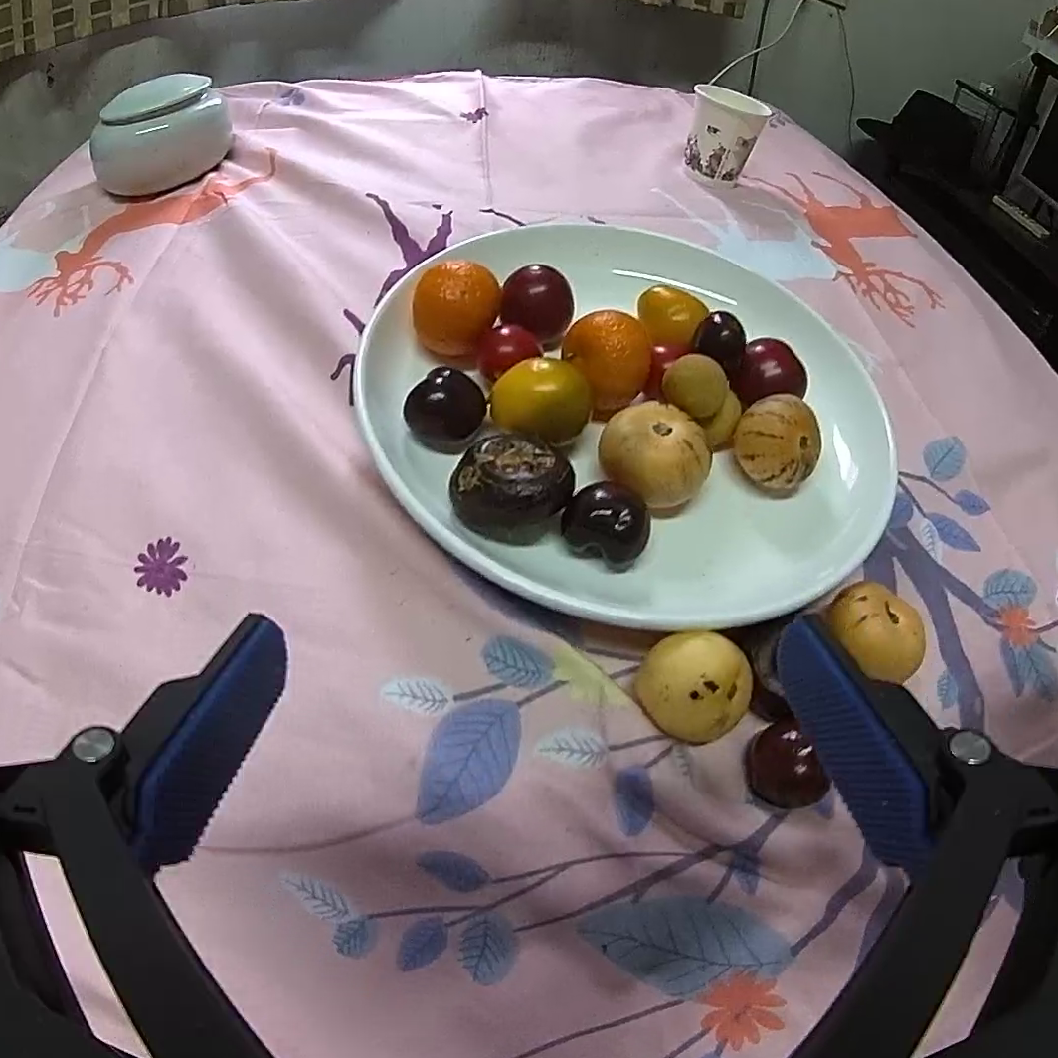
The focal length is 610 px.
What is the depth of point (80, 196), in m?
0.419
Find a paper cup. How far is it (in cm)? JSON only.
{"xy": [725, 136], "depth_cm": 46.2}
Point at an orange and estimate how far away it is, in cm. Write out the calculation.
Position in the image: (456, 305)
Endpoints: (430, 352), (475, 262)
Apparent span = √((475 − 430)² + (352 − 262)²) = 101 px
Actual span ≈ 4.8 cm
Distance = focal length × actual span / apparent span = 610 × 4.8 / 101 = 29.0 cm
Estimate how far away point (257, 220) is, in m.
0.386
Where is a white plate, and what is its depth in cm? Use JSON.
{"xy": [819, 554], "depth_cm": 23.6}
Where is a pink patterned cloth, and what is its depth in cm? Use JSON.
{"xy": [153, 410], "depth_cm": 26.9}
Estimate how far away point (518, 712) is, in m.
0.196
